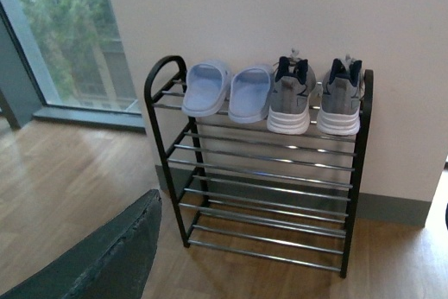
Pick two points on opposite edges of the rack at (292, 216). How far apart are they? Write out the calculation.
True size: about 49.2 cm
Edges: (159, 158), (362, 174)
Apparent size = sqrt((362 - 159)^2 + (174 - 158)^2) = 204 px
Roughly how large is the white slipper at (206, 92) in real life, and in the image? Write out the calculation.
True size: about 12.6 cm
Edges: (203, 116), (211, 59)
Apparent size = sqrt((211 - 203)^2 + (116 - 59)^2) = 58 px
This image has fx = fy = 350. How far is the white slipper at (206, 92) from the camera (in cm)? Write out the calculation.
Depth = focal length * true size / apparent size = 350 * 12.6 / 58 = 76.0 cm
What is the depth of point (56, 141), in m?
1.60
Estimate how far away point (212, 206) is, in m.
1.16
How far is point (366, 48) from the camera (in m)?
0.77
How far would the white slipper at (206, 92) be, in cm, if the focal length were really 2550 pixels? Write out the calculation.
Depth = focal length * true size / apparent size = 2550 * 12.6 / 58 = 554.0 cm
